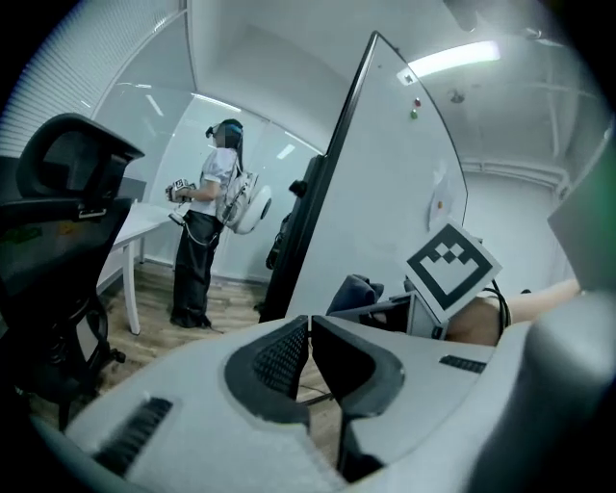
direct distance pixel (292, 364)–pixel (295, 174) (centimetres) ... 233.9
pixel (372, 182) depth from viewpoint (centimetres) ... 27.0
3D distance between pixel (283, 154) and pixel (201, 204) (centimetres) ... 160.3
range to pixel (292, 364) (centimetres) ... 8.0
